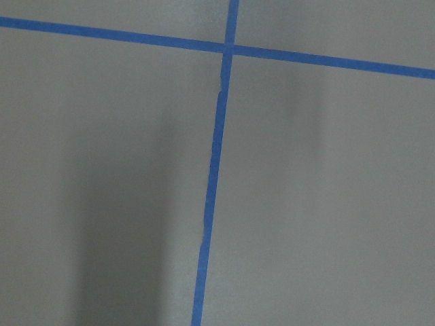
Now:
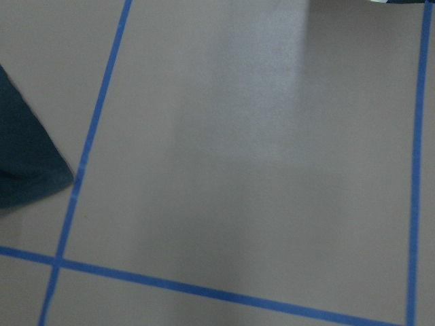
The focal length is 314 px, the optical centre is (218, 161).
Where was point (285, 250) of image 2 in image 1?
out of view
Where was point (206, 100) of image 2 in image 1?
out of view
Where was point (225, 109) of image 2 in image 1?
out of view
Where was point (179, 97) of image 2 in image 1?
out of view
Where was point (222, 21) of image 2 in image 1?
out of view
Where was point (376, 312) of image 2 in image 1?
[199, 33]
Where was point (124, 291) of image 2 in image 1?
out of view
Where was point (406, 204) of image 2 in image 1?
out of view
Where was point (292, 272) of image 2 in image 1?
out of view
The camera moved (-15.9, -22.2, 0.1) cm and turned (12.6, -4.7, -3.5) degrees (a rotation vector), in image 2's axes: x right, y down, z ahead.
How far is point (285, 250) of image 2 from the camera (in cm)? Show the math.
In image 1: out of view, so can't triangulate
Depth ≈ 35.9 cm
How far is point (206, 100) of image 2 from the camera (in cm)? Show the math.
In image 1: out of view, so can't triangulate
Depth ≈ 40.3 cm
